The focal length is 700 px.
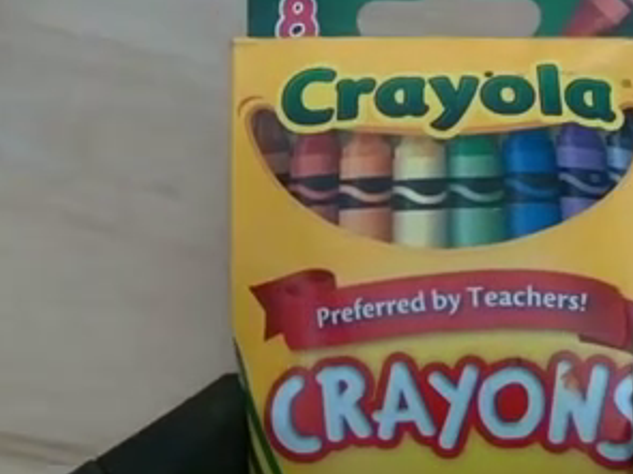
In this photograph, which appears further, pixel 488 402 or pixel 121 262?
pixel 121 262

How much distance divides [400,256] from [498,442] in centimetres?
2.9

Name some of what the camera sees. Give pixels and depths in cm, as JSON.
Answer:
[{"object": "Crayola crayon pack", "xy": [447, 314], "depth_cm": 9.5}]

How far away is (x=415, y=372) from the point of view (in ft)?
0.306

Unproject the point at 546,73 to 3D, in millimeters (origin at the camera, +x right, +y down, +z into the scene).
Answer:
(34, -24, 103)

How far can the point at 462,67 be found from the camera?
10.5 centimetres

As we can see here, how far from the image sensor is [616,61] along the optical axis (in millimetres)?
103

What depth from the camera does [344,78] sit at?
0.106 meters

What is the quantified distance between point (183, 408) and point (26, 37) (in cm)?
12.6

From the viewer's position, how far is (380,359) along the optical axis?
0.094 metres

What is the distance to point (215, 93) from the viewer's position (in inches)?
7.11

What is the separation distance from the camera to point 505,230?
3.80 inches

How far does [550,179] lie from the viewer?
0.098m

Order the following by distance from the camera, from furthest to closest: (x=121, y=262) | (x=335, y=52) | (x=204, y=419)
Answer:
(x=121, y=262)
(x=335, y=52)
(x=204, y=419)

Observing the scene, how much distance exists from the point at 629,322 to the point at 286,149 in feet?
0.180

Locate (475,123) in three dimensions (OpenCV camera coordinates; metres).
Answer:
(0.023, -0.017, 0.102)

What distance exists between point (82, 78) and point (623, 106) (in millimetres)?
130

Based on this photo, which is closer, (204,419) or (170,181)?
(204,419)
